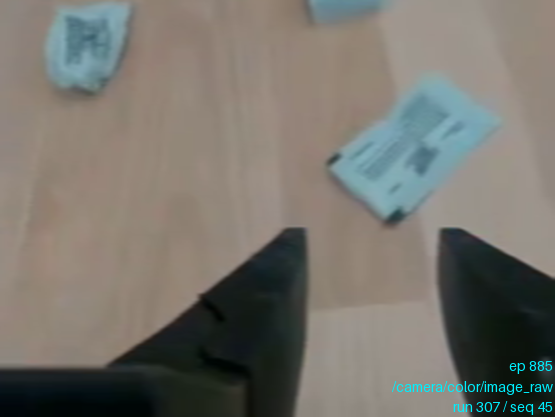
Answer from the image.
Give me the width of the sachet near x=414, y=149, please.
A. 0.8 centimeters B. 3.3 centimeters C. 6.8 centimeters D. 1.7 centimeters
B
